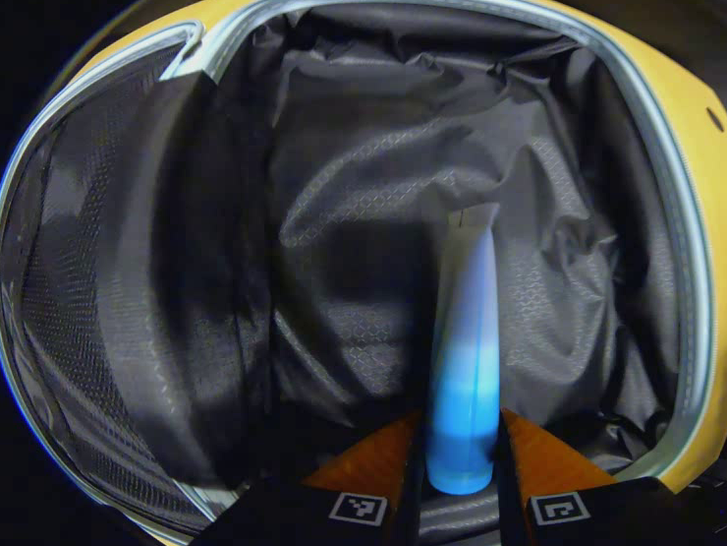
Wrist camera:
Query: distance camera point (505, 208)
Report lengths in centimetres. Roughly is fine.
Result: 15
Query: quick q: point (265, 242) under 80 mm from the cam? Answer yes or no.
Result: No
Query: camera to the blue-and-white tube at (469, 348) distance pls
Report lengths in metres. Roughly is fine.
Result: 0.10
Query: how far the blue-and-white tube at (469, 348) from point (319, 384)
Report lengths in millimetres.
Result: 77
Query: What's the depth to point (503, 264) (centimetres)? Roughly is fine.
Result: 15
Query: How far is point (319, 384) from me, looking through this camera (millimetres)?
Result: 140
